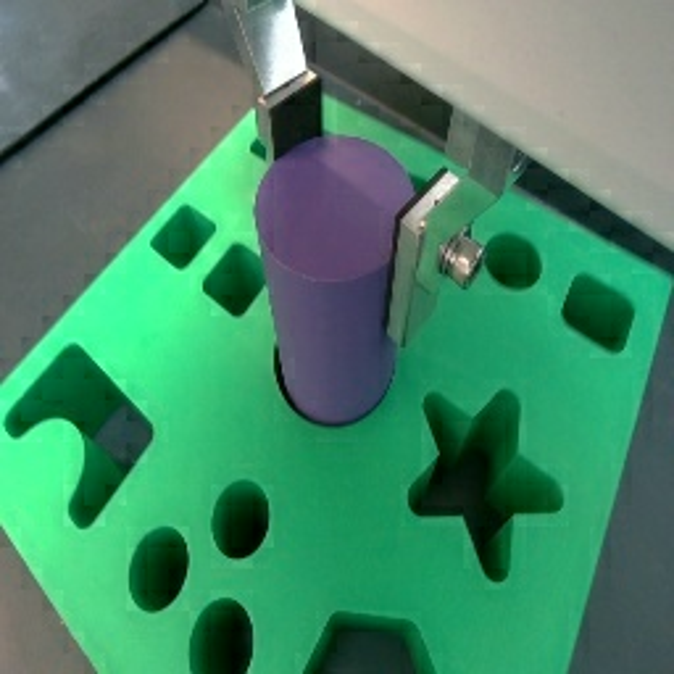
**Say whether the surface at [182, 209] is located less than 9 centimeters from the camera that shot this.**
no

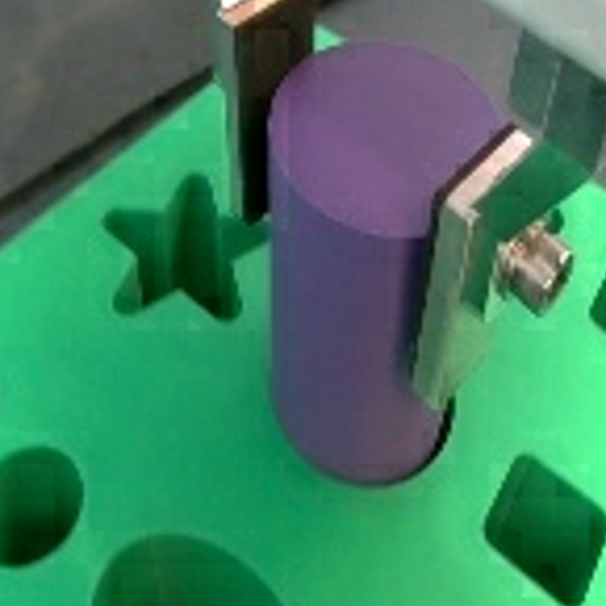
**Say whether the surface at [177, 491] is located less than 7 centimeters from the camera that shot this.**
no

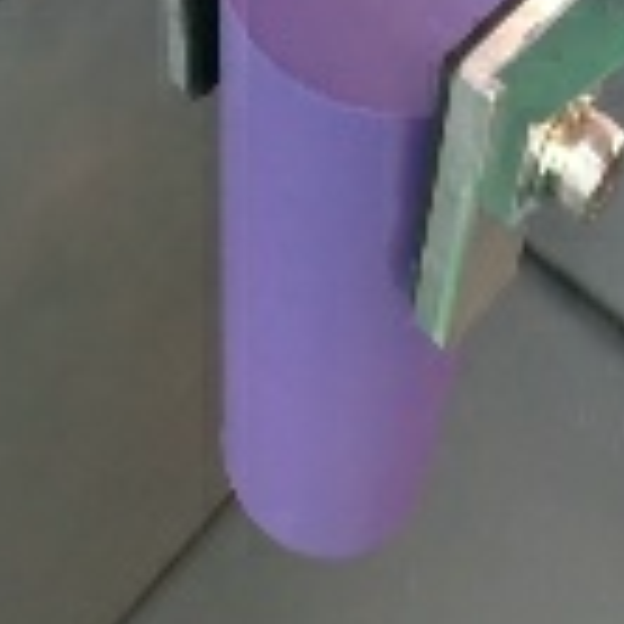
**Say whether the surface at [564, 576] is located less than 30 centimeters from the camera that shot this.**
no

